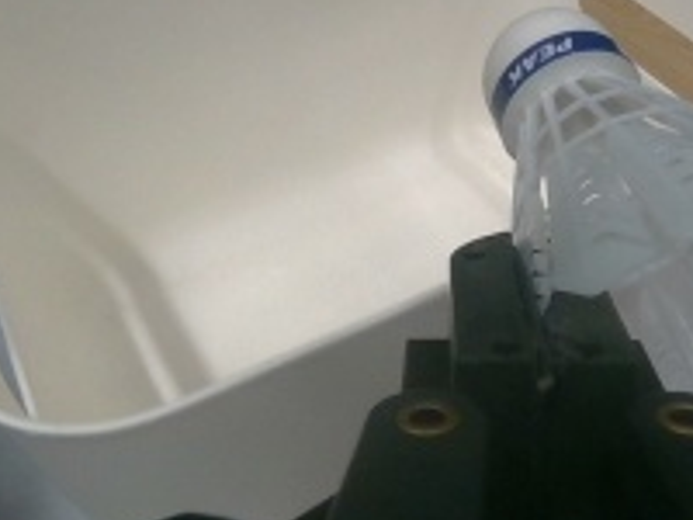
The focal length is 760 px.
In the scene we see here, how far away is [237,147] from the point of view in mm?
345

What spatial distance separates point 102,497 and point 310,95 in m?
0.223

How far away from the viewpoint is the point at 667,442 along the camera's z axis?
6.5cm

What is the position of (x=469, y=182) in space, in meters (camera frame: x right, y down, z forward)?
(0.063, -0.040, 0.382)

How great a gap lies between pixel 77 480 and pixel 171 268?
0.200 meters

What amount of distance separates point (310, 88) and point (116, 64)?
0.284ft

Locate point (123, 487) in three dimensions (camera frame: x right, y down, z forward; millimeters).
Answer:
(-46, 47, 162)

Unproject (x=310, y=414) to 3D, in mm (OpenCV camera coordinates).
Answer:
(-8, 35, 172)

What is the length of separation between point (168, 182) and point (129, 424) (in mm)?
209

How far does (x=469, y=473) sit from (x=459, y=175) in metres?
0.330

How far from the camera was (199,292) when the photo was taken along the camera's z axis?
348mm

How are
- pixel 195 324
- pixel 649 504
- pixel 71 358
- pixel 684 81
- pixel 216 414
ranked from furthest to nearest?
pixel 684 81
pixel 195 324
pixel 71 358
pixel 216 414
pixel 649 504

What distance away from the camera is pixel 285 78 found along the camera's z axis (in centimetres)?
33.4

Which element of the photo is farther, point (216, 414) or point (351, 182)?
point (351, 182)

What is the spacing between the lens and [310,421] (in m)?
0.175

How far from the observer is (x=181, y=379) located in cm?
32.0

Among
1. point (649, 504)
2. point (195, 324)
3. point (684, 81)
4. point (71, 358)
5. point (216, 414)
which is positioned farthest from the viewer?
point (684, 81)

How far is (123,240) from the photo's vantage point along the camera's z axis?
1.131 feet

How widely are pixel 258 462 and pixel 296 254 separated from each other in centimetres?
18.6

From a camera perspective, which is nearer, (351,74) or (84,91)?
(84,91)

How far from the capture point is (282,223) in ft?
1.206

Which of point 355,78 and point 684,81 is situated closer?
point 355,78

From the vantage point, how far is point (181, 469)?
16.5 centimetres
